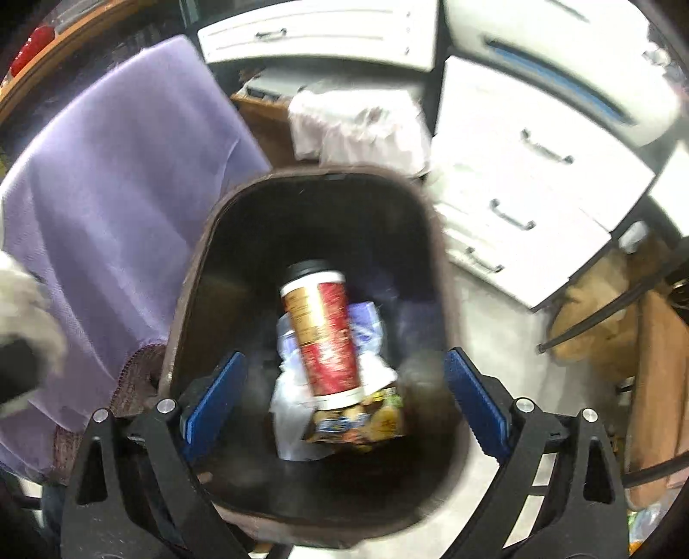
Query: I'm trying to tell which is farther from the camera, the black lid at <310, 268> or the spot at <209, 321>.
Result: The black lid at <310, 268> is more distant.
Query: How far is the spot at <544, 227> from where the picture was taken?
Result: 44.3 cm from the camera.
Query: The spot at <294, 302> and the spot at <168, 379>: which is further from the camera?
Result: The spot at <294, 302>.
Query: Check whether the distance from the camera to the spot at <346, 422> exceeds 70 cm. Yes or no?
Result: No.
